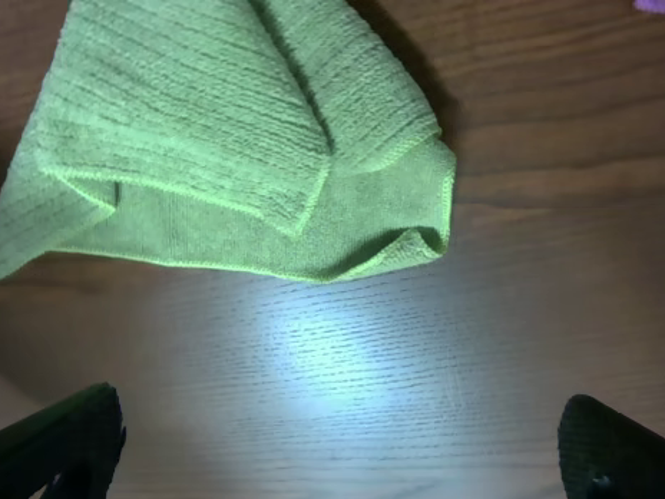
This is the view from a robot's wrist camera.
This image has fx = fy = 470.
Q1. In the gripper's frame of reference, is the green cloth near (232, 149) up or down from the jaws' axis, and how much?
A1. 2.5 cm up

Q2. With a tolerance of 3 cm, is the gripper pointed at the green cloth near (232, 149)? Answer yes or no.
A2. no

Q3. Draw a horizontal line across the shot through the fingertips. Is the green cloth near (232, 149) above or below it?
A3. above

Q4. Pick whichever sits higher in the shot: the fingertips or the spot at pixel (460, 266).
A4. the spot at pixel (460, 266)

